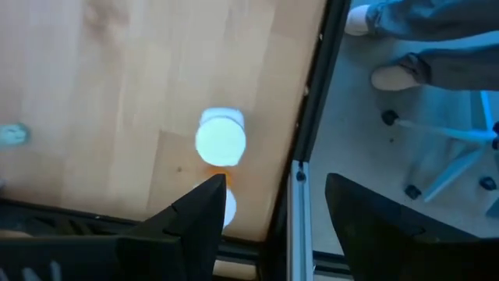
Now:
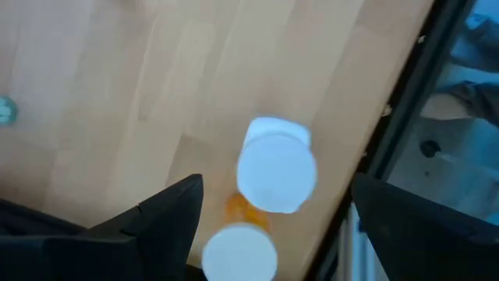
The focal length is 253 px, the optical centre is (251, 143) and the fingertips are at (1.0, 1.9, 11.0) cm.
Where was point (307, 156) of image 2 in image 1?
[238, 128]
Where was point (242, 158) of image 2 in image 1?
[197, 138]
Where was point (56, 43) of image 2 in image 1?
[51, 76]
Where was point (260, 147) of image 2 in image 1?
[207, 128]
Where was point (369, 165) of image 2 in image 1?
[300, 133]
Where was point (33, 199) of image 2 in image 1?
[52, 198]
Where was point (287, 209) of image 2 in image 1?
[231, 164]
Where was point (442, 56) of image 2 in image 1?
[335, 50]
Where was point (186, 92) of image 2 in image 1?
[157, 100]
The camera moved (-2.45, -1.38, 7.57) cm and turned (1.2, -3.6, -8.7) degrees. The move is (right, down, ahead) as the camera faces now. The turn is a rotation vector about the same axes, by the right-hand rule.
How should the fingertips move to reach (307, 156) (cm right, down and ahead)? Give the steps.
In image 1: (238, 128)
Lens distortion: small
With the camera's turn undone = (238, 128) rotated by (-1.2, 3.6, 8.7) degrees = (256, 133)
Shift in x = 256 − 307 = -51 px
Pixels from centre = 256 − 251 = 5 px
Depth = (focal length × move right − pixels from centre × move ahead) / shift = (253 × (-2.45) − 5 × 7.57) / (-51) = (-619.85 − 37.85) / (-51) = -657.7 / (-51) = 12.9 cm
Right of the camera = (x − centre x) × depth / focal length = (307 − 251) × 12.9 / 253 = 2.9 cm
Down from the camera = (y − centre y) × depth / focal length = (156 − 143) × 12.9 / 253 = 0.7 cm
From the fingertips = (right, down, depth) − fingertips = (2.9, 0.7, 12.9) − (1.0, 1.9, 11.0) = (1.9, -1.2, 1.9) cm
Would closing now pinch that exact spot? no
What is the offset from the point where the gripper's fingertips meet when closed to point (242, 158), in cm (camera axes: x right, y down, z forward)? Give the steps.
In image 1: (197, 138)
Lens distortion: small
With the camera's turn undone = (197, 138) rotated by (-1.2, 3.6, 8.7) degrees = (214, 136)
Shift in x = 214 − 242 = -28 px
Pixels from centre = 214 − 251 = -37 px
Depth = (focal length × move right − pixels from centre × move ahead) / shift = (253 × (-2.45) − (-37) × 7.57) / (-28) = (-619.85 − (-280.09)) / (-28) = -339.76 / (-28) = 12.1 cm
Right of the camera = (x − centre x) × depth / focal length = (242 − 251) × 12.1 / 253 = -0.4 cm
Down from the camera = (y − centre y) × depth / focal length = (158 − 143) × 12.1 / 253 = 0.7 cm
From the fingertips = (right, down, depth) − fingertips = (-0.4, 0.7, 12.1) − (1.0, 1.9, 11.0) = (-1.4, -1.2, 1.1) cm
Would closing now pinch that exact spot? maybe
